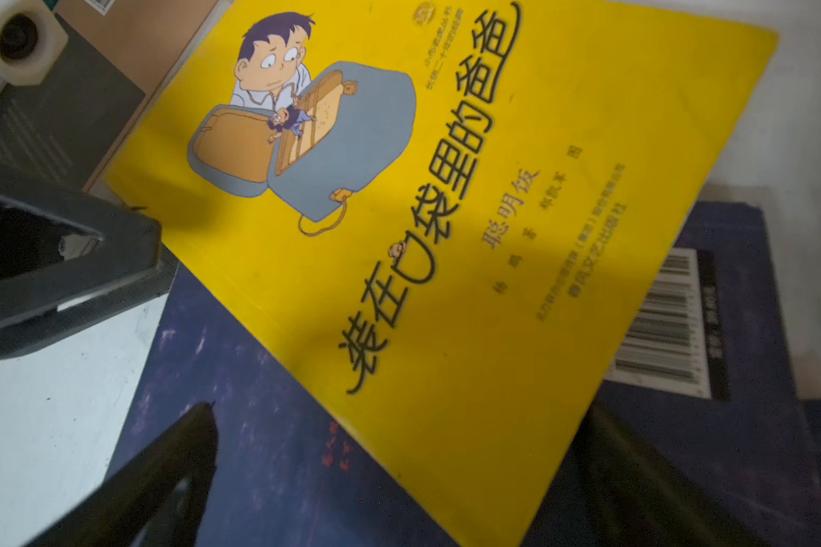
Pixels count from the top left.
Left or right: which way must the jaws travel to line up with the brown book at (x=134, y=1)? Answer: left
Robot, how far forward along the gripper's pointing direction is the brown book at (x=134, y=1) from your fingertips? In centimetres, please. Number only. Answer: 19.0
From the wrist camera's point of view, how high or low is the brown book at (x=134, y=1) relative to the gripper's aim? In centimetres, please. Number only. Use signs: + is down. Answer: -10.2
